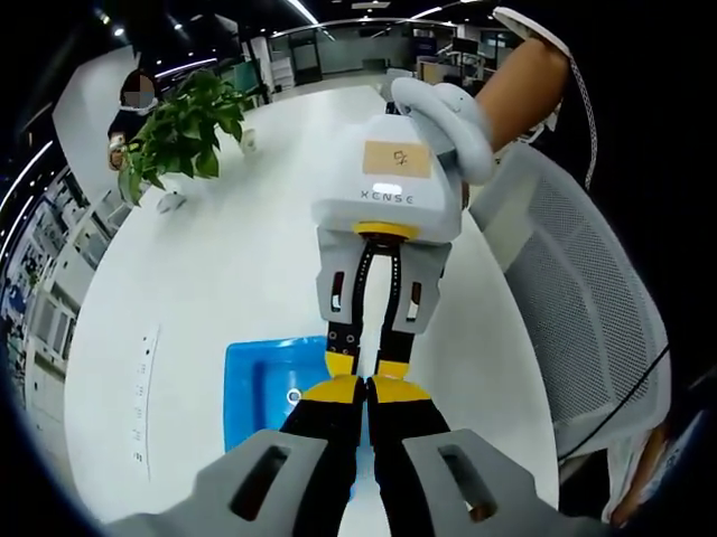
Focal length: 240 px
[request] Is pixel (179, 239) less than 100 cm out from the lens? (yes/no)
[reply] Yes
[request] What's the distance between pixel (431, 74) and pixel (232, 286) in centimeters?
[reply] Around 521.4 cm.
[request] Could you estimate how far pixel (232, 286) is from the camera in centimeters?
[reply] It's about 33.3 cm away.
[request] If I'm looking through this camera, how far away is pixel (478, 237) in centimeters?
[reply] About 34.9 cm.
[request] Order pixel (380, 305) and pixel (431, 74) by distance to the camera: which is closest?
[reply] Pixel (380, 305) is nearer the lens.
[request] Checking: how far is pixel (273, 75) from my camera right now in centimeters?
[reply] Depth: 445.5 cm.
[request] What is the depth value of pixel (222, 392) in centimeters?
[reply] About 23.4 cm.
